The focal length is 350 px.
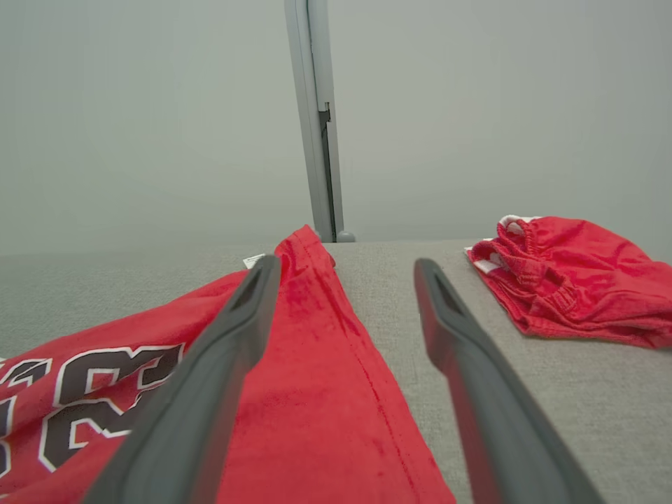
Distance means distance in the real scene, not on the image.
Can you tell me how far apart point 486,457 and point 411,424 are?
0.492ft

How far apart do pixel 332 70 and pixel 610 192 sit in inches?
21.64

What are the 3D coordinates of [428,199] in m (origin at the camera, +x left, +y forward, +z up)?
(-0.178, 0.654, 0.102)

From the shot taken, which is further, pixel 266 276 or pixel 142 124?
pixel 142 124

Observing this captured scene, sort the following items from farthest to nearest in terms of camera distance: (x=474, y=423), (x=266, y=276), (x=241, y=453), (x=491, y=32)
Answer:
(x=491, y=32), (x=241, y=453), (x=266, y=276), (x=474, y=423)

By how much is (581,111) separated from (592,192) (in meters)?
0.15

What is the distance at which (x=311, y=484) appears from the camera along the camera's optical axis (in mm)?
171

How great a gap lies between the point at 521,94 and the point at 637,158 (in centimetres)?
24.2

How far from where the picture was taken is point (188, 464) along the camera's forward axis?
0.179 ft

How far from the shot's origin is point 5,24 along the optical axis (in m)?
0.60

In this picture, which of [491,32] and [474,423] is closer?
[474,423]

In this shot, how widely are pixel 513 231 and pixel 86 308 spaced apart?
0.42 meters

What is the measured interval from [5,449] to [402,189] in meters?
0.60

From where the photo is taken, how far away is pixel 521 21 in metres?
0.50

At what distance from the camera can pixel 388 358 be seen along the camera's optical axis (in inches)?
9.47

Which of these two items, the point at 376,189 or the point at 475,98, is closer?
the point at 475,98

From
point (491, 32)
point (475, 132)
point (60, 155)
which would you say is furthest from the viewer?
point (60, 155)

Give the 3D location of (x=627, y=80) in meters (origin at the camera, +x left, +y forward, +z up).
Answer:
(-0.468, 0.509, 0.277)

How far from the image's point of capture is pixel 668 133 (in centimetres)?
53.4

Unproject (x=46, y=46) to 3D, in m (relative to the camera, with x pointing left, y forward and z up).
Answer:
(0.529, 0.612, 0.375)

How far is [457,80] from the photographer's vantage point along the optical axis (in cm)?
54.9

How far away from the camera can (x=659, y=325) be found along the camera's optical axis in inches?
8.62

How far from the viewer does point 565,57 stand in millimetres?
509
